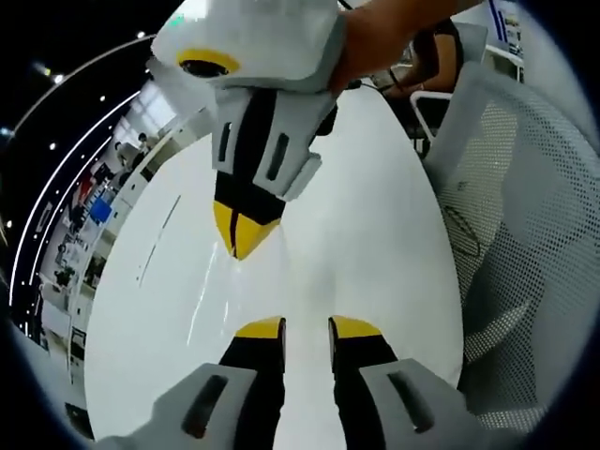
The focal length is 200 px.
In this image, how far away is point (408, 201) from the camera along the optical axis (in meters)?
0.219

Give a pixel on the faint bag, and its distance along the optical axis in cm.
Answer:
(281, 281), 22.2 cm

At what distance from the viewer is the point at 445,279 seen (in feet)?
0.501

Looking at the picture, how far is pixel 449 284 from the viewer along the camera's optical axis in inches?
5.84

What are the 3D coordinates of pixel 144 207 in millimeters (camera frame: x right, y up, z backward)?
(-690, 80, -644)

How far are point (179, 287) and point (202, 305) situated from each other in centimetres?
7.8

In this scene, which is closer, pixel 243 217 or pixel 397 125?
pixel 243 217

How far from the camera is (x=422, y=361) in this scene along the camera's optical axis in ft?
0.393

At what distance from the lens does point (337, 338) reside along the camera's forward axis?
83 millimetres

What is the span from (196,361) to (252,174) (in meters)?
0.251

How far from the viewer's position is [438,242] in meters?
0.177

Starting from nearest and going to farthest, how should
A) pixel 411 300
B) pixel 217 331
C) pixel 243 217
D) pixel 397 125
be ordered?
pixel 243 217
pixel 411 300
pixel 217 331
pixel 397 125

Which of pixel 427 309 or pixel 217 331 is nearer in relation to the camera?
pixel 427 309

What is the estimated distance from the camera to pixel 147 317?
0.886 ft

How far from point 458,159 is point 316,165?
0.211 m

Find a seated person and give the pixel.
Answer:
[427,47]

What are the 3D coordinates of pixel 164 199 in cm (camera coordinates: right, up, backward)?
(-48.8, 9.4, -55.8)

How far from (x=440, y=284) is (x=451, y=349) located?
66 millimetres

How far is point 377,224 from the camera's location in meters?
0.219

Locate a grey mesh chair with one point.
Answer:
(525,234)
